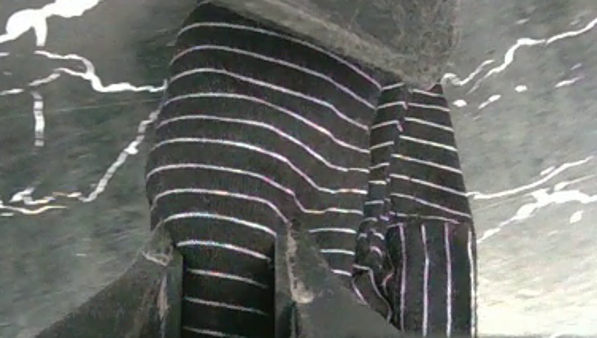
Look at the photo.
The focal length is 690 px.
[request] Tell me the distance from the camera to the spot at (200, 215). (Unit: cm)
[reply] About 12.5 cm
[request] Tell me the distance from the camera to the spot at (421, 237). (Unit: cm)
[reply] About 16.6 cm
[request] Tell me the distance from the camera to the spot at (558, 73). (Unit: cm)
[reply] About 18.8 cm
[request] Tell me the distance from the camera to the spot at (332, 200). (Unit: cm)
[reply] About 13.9 cm
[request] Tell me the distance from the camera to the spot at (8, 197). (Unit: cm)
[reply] About 18.8 cm
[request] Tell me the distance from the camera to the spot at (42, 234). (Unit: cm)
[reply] About 18.5 cm
